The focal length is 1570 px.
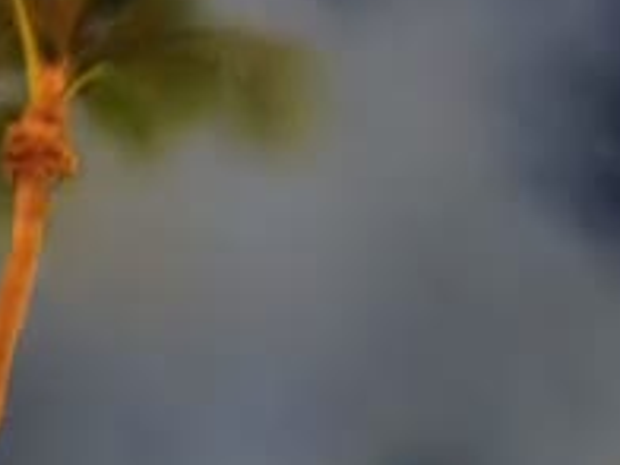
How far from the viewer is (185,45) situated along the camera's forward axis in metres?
18.8

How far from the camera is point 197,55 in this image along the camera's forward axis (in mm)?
18829

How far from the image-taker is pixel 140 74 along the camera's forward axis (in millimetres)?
19061

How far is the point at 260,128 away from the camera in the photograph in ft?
61.1

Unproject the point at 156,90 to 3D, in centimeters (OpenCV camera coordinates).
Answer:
(-180, -169, 1910)

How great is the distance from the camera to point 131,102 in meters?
19.4

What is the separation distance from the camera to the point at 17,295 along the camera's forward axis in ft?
57.0

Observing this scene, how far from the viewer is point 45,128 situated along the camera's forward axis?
1822 cm

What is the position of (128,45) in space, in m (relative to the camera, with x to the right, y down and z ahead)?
(-2.11, -2.19, 18.91)

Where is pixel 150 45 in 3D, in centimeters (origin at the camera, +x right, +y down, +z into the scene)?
(-186, -220, 1892)

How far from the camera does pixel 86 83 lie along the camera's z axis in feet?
62.3

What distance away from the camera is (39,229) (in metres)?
17.9
